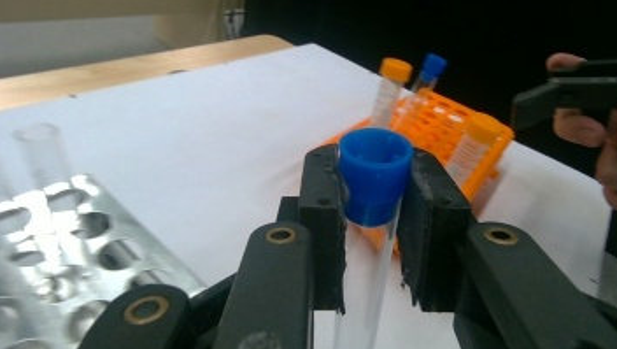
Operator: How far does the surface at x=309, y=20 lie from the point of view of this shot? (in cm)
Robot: I'd estimate 144.2 cm.
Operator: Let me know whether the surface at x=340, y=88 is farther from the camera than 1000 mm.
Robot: No.
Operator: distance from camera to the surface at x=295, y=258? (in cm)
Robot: About 6.5 cm from the camera.
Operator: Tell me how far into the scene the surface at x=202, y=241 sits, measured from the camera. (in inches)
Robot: About 11.2 in from the camera.
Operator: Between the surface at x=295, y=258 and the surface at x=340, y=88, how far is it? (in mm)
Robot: 494 mm or so.
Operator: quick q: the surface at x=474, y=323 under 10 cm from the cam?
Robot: Yes.
